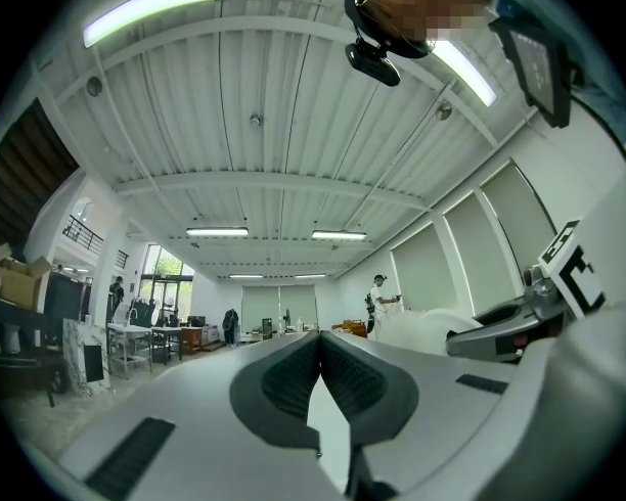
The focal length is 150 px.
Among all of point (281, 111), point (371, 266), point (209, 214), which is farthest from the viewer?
point (371, 266)

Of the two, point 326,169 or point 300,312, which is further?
point 300,312

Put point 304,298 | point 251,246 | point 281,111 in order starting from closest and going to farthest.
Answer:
point 281,111 < point 251,246 < point 304,298

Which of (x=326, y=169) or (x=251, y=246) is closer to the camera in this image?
(x=326, y=169)

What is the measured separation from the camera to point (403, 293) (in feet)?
11.368

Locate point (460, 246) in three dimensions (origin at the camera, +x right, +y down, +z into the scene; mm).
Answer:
(2684, -77, 2156)

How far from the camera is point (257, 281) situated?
579.4 centimetres

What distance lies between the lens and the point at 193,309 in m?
4.872

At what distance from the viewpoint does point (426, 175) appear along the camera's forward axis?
6.735ft

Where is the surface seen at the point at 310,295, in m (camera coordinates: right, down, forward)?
(-0.103, 1.776, 5.866)

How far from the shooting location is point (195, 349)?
3.471 meters

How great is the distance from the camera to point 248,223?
9.796 feet

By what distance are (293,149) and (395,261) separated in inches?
141.08

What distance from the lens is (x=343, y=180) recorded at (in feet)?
7.254

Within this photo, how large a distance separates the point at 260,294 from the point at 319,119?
18.547 feet

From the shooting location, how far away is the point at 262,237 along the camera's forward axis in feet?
11.748

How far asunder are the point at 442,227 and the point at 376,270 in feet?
7.646

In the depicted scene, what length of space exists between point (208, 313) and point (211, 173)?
5.341m

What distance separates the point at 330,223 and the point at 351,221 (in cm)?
45.3

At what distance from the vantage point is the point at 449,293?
2305mm

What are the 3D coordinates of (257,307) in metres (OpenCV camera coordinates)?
(-2.122, 2.151, 5.495)

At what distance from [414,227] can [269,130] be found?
3435 mm

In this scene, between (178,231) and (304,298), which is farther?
(304,298)
